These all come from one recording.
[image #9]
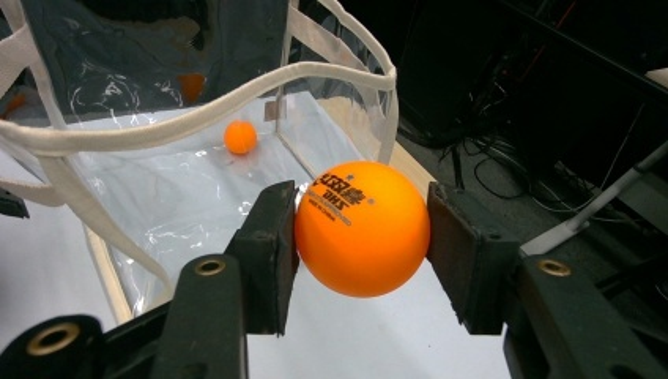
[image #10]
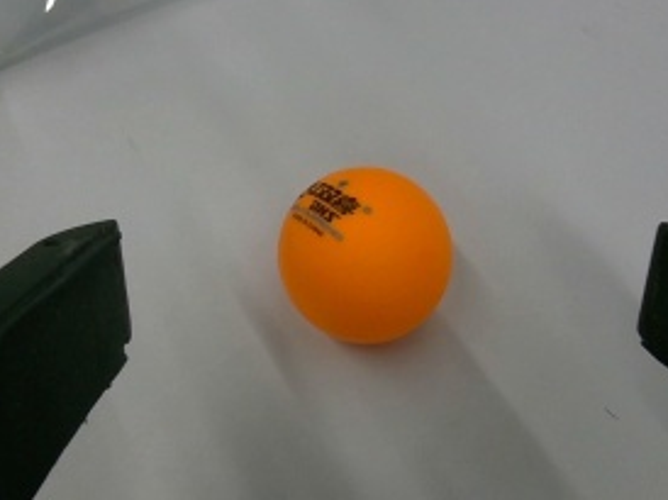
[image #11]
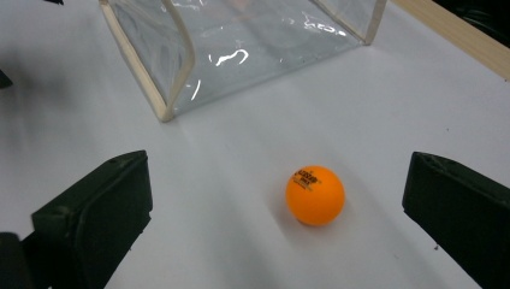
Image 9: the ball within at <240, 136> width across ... 4.0 cm
